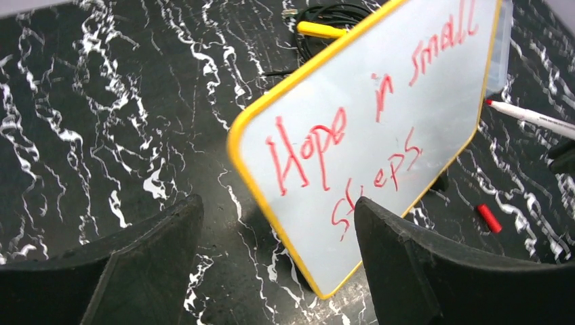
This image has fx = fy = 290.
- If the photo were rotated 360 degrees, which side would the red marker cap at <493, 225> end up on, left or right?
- right
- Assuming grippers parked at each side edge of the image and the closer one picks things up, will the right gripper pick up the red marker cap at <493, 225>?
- yes
